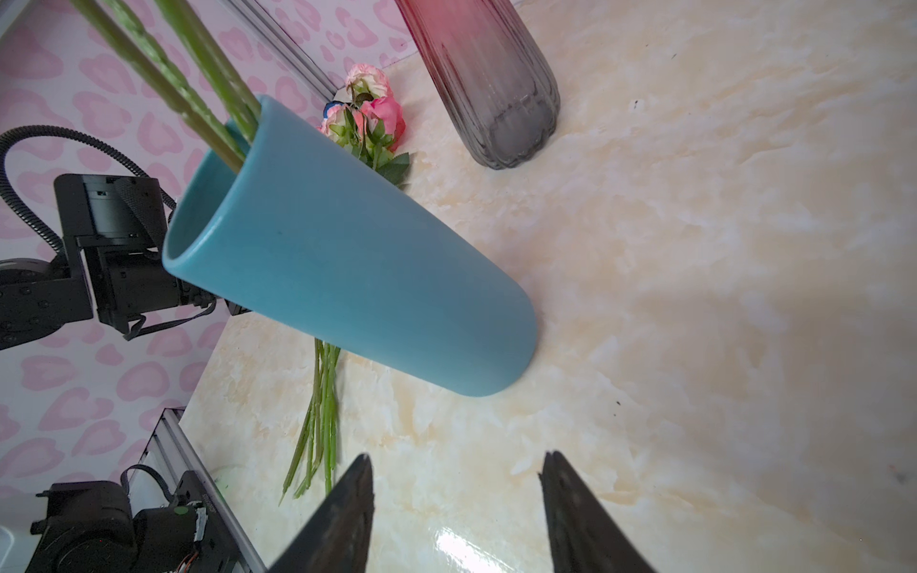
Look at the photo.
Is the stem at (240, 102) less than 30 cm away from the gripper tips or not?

yes

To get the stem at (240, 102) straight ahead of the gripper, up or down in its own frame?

up

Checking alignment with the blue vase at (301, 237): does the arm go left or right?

left

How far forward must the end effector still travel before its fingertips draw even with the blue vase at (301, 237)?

4.7 cm

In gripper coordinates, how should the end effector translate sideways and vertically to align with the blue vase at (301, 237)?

5.3 cm to the left, 5.1 cm up

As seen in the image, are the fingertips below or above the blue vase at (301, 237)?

below

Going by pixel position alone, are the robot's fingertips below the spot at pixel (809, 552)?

no

